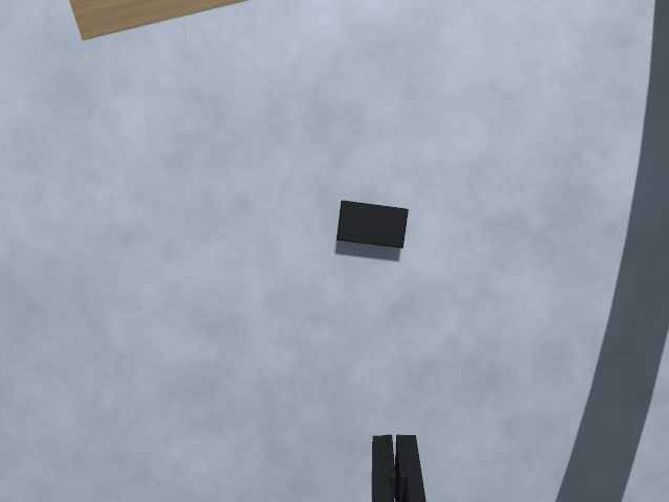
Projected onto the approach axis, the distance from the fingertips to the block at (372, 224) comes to 23.9cm.
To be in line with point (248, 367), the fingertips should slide 9.7cm to the left.
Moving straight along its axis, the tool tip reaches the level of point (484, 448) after 21.7cm.
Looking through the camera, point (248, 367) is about 38.7cm away.
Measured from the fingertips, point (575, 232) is 30.9cm away.
